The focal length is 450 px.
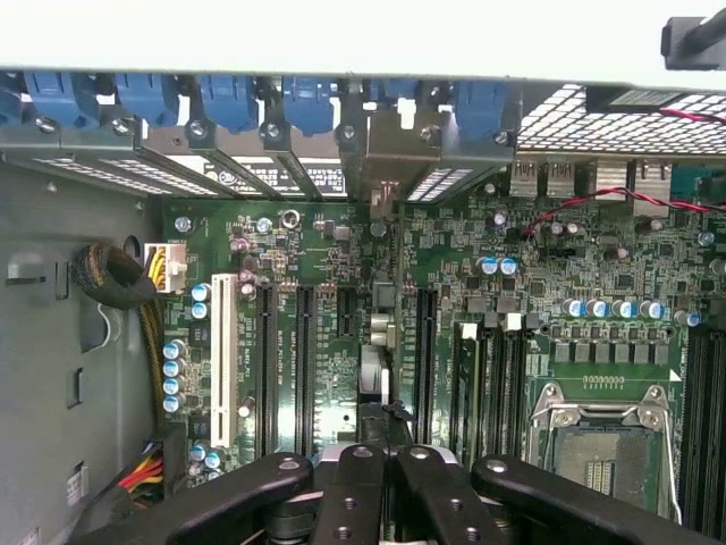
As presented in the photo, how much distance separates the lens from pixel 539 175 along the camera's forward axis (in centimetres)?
21.9

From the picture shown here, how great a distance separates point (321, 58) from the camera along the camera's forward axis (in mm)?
78

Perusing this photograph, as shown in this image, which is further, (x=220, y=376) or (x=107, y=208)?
(x=220, y=376)

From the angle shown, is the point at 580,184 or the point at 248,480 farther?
the point at 580,184

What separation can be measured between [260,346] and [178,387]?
0.046 metres

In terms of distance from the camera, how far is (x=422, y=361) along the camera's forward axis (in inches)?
9.12

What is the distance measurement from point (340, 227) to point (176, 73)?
5.94 inches

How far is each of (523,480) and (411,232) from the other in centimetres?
15.1

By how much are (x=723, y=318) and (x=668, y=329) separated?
24mm

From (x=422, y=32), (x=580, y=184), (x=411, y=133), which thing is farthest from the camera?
(x=580, y=184)

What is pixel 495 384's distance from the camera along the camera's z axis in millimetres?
232

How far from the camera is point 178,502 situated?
8.5cm

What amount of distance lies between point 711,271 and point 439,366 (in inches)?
5.95

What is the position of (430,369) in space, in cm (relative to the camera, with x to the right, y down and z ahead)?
(3.5, 4.8, 23.2)

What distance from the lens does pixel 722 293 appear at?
23.2 cm

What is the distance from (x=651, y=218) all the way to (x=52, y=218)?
0.866 feet

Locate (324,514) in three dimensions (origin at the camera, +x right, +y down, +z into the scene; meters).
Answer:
(-0.007, 0.043, 0.080)

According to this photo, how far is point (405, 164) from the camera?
127 mm

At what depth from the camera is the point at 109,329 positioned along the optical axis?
0.183 meters

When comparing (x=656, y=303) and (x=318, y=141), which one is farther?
(x=656, y=303)

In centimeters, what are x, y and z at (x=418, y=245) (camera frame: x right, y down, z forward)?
(2.9, -1.6, 23.0)

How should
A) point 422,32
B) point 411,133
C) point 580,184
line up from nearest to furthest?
point 422,32 → point 411,133 → point 580,184

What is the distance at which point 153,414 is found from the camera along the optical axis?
0.236m
